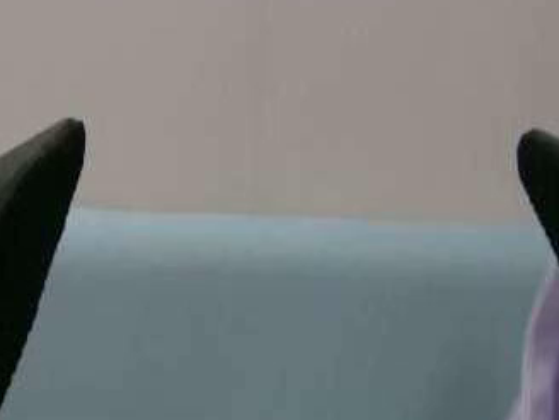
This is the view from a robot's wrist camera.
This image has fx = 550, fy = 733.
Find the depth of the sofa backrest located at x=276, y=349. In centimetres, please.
66.6 centimeters
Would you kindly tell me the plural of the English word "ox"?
Oxen
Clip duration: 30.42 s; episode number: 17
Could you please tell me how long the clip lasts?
The clip lasts 30.42 s.
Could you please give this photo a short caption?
Open gripper before a blue-grey surface
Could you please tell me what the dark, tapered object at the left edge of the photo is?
It is one of the gripper's fingers.
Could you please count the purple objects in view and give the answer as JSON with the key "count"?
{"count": 1}
